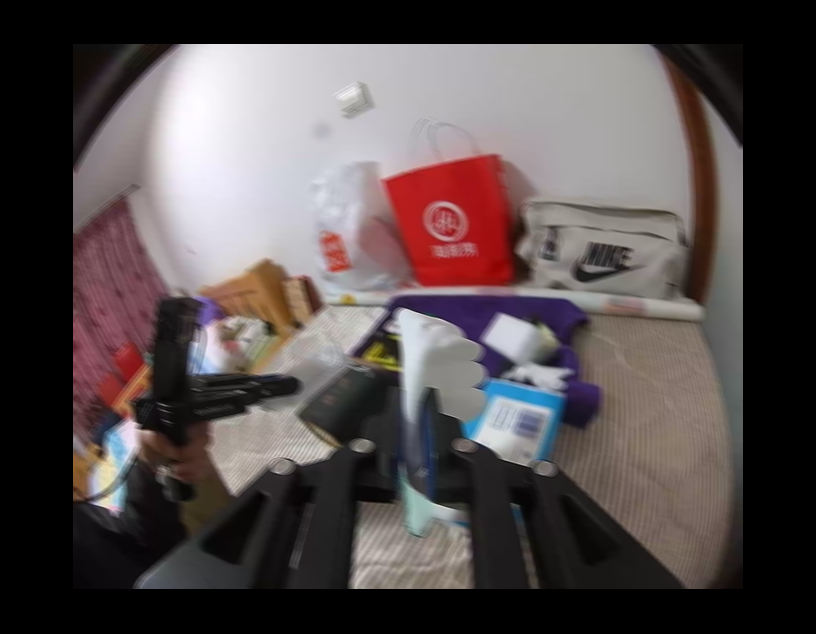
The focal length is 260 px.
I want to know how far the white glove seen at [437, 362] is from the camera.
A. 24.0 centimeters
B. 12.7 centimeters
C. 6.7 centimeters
B
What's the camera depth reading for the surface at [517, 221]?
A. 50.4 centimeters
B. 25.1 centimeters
A
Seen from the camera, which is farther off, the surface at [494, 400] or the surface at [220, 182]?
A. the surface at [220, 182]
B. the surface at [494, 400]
A
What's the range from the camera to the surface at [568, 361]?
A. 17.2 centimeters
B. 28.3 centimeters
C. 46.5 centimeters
B
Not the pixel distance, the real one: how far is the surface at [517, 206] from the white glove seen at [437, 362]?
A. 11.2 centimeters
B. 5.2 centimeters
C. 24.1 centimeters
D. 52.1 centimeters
D
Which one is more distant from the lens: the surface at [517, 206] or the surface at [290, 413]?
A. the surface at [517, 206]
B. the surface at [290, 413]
A
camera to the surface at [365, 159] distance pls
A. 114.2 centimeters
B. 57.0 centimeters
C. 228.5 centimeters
B
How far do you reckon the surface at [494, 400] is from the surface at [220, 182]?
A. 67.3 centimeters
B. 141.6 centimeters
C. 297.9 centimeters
B
